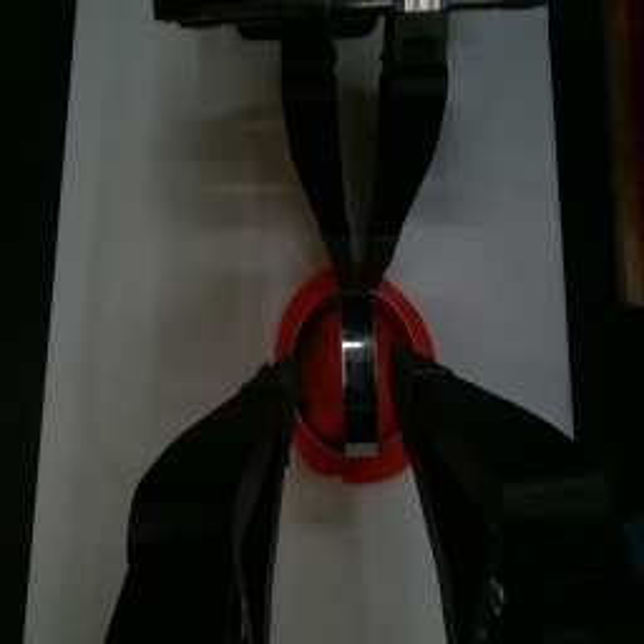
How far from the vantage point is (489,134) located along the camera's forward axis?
0.708ft

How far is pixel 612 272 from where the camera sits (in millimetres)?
204

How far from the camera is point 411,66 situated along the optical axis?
5.73 inches

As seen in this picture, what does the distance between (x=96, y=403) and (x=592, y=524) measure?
0.216 metres

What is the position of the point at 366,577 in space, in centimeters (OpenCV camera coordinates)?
(2.3, 9.3, 19.1)

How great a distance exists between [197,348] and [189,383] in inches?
0.56

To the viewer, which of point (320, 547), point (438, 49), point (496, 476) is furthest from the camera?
point (320, 547)

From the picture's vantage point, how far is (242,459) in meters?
0.080

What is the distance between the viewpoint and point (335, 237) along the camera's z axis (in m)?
0.174

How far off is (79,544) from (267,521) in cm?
14.8

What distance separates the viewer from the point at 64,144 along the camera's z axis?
0.226m

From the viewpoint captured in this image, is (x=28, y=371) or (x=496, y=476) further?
(x=28, y=371)

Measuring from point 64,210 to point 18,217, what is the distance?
0.026m

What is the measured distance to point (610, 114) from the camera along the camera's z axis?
21.1cm

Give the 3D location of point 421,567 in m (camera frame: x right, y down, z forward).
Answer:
(0.049, 0.089, 0.190)

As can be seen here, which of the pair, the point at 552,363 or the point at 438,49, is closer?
the point at 438,49

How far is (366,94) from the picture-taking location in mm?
222

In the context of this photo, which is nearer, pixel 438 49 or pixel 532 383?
pixel 438 49

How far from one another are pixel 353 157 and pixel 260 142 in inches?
2.08

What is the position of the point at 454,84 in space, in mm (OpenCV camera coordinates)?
(76, -101, 220)

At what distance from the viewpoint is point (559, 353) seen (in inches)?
7.86

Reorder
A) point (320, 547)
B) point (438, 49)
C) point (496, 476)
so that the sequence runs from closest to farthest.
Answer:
1. point (496, 476)
2. point (438, 49)
3. point (320, 547)

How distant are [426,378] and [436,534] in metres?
0.032
